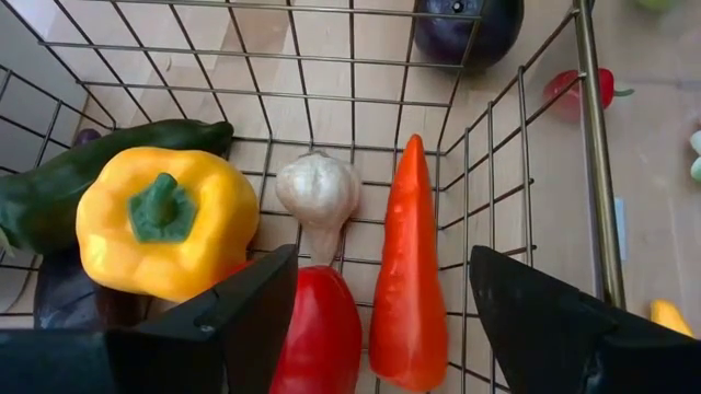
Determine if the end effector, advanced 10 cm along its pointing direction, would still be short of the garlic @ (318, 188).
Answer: Nope
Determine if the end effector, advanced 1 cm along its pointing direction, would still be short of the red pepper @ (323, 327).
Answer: Yep
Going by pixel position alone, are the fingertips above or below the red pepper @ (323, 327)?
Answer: Above
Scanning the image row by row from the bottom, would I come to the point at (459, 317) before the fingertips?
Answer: Yep
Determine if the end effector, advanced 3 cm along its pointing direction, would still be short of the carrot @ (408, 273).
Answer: Yep
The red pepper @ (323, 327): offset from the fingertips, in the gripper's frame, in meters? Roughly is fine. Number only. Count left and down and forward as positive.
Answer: (0.02, 0.04, 0.02)
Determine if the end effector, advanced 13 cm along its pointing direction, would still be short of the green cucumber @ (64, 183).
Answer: Nope
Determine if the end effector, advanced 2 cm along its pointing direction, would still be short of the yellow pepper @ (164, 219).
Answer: Yep
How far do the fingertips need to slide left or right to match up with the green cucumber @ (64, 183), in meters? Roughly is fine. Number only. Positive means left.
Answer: 0.15
